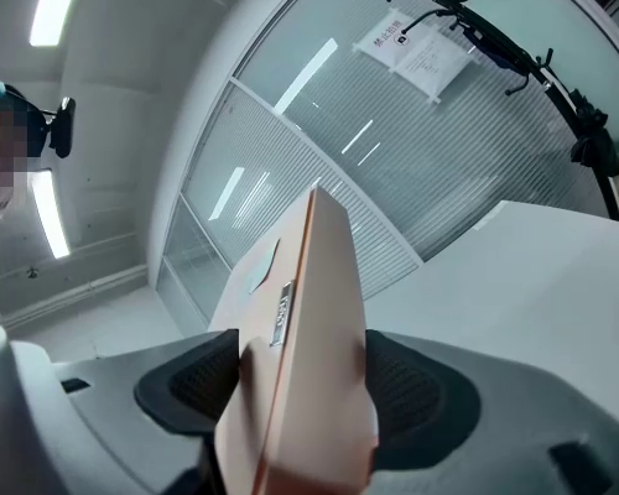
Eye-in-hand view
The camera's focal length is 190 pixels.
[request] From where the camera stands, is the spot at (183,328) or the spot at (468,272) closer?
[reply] The spot at (468,272).
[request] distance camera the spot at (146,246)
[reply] 7.2 ft.
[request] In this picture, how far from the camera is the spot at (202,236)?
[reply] 4.9 ft.
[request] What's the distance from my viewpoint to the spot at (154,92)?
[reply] 4.1 ft.
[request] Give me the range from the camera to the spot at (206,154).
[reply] 4.0 ft.
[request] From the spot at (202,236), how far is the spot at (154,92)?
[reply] 5.8 ft.
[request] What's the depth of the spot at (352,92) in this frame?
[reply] 2.4 ft.
